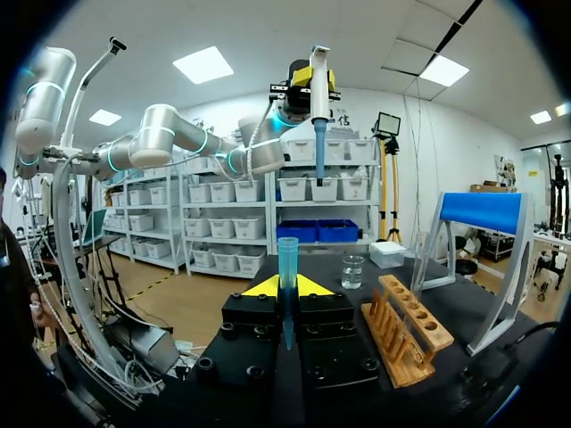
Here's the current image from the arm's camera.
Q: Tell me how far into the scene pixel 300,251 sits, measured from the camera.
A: About 2283 mm
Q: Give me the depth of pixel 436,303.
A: About 308 mm
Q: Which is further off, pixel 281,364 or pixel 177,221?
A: Pixel 177,221
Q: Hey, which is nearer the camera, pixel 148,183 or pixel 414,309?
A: Pixel 414,309
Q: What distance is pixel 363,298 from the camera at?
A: About 417 mm
